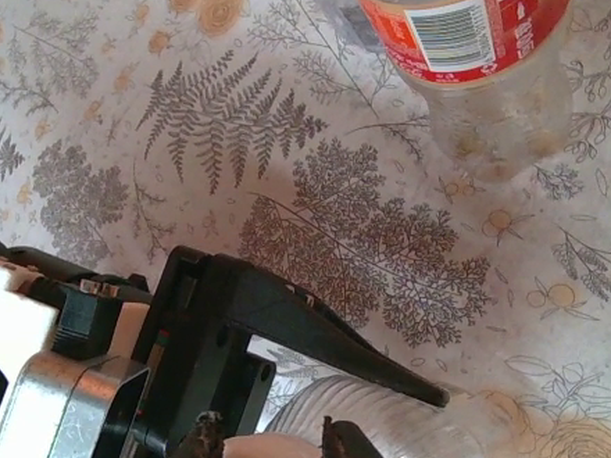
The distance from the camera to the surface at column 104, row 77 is 44.3 centimetres.
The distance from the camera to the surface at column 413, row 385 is 16.8 centimetres.
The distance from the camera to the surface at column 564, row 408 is 25.1 centimetres.
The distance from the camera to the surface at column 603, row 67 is 28.3 centimetres.
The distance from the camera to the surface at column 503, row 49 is 17.0 centimetres.
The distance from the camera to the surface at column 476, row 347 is 27.3 centimetres.
